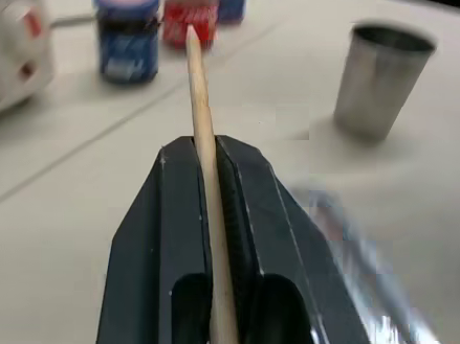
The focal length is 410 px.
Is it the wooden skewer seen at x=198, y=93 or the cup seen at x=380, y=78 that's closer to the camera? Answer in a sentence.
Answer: Depth-wise, of the wooden skewer seen at x=198, y=93 and the cup seen at x=380, y=78, the nearer is the wooden skewer.
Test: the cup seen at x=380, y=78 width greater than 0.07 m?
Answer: Nope.
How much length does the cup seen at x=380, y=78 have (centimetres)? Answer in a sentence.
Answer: Measured along its longest side, the cup seen at x=380, y=78 is about 9.6 cm.
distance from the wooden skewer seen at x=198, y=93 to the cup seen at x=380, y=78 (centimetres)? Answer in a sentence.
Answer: The 3D distance between the wooden skewer seen at x=198, y=93 and the cup seen at x=380, y=78 comes to 25.5 cm.
